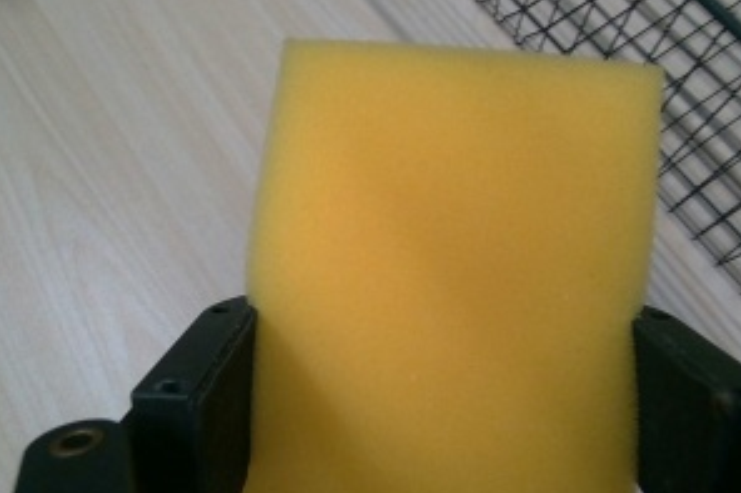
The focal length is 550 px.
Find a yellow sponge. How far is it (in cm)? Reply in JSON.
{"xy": [456, 196], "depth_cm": 8.2}
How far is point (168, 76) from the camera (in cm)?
23.4
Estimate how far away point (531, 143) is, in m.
0.082
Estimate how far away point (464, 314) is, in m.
0.081
